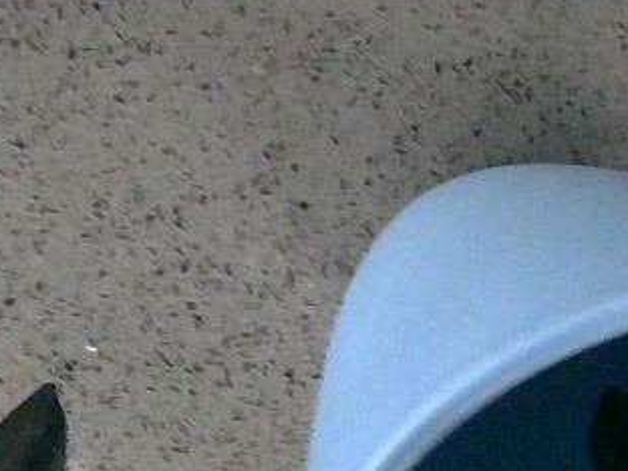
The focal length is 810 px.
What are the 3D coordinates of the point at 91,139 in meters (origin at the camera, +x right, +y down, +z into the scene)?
(-0.051, -0.022, 0.180)

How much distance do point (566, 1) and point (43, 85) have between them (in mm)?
116

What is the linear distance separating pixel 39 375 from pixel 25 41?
0.078m

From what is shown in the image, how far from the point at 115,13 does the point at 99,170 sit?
35 mm

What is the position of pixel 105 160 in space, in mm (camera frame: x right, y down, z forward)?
(-47, -17, 180)

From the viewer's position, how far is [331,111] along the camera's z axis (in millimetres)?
176

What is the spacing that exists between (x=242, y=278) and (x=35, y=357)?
0.174 ft

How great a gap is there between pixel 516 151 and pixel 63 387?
115mm

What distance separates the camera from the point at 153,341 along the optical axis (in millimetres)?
181

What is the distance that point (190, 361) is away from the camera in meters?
0.181

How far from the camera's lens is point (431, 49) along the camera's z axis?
0.572 ft

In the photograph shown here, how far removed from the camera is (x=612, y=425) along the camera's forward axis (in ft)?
0.315

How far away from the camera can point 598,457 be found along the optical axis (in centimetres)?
9.9

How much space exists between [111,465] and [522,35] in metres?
0.132

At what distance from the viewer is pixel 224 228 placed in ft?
0.587

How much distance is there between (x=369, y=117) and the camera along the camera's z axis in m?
0.176

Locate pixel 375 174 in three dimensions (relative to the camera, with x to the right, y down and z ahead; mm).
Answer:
(13, -13, 176)

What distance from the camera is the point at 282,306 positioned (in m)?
0.179
